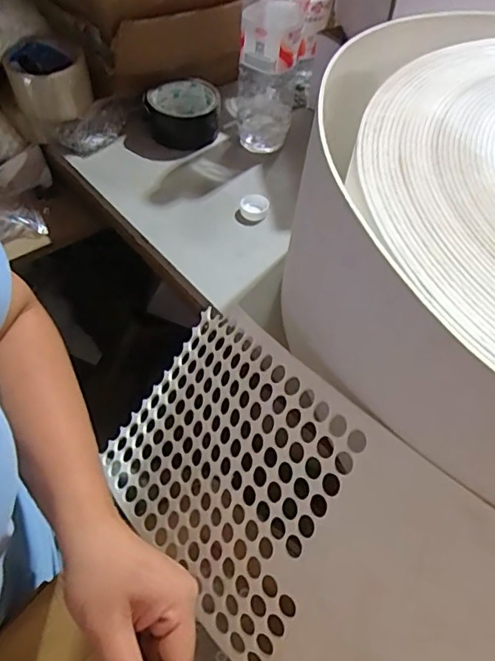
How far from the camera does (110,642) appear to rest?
288 mm

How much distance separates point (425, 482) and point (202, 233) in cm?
37.2

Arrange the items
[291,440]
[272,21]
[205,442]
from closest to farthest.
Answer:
1. [291,440]
2. [205,442]
3. [272,21]

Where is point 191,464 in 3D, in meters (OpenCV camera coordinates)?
(-0.047, 0.112, 0.431)

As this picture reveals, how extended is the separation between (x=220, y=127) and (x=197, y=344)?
1.206 ft

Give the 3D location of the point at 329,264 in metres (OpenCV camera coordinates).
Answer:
(0.054, -0.044, 0.343)

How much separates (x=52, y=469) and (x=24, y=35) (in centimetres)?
53.6

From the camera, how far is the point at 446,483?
28.8 centimetres

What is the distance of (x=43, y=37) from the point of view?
2.077 ft

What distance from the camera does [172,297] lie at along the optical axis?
0.911 meters

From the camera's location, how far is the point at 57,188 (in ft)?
2.273

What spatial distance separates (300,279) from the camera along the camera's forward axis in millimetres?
410

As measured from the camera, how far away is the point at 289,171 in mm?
651

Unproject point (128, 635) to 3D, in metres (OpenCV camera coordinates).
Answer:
(-0.068, 0.174, 0.294)

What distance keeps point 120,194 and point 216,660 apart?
0.483m

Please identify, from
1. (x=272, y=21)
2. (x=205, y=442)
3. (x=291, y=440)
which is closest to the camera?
(x=291, y=440)

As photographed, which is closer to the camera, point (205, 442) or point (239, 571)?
point (239, 571)

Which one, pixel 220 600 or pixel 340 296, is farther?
pixel 220 600

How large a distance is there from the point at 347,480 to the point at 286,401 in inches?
2.85

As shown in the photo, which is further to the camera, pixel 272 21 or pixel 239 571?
pixel 272 21

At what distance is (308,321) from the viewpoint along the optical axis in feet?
1.321

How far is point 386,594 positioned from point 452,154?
0.895ft

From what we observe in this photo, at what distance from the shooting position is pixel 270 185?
62.6cm
